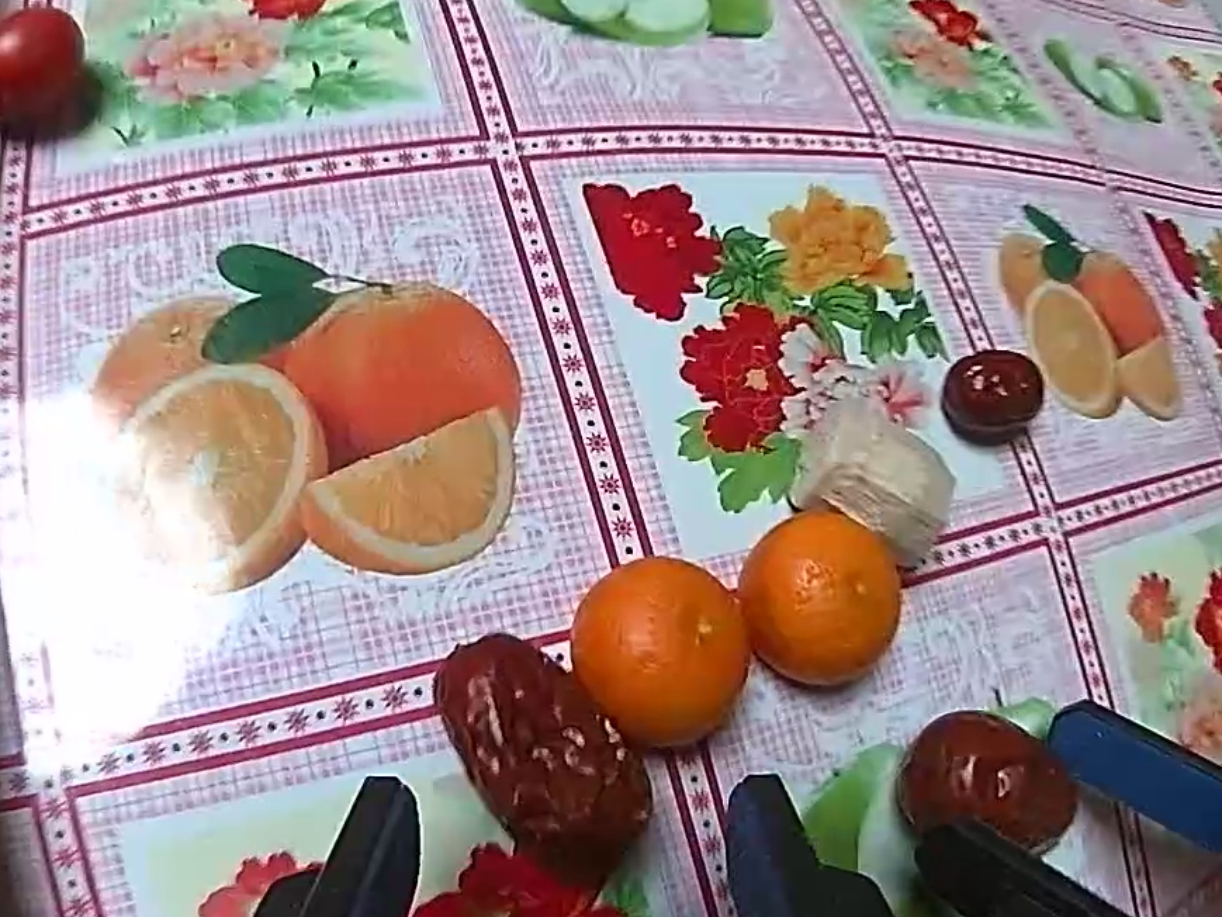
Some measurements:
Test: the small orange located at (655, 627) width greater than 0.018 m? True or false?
true
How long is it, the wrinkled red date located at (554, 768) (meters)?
0.044
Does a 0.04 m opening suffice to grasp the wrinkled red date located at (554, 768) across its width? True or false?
true
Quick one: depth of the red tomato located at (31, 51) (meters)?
0.147
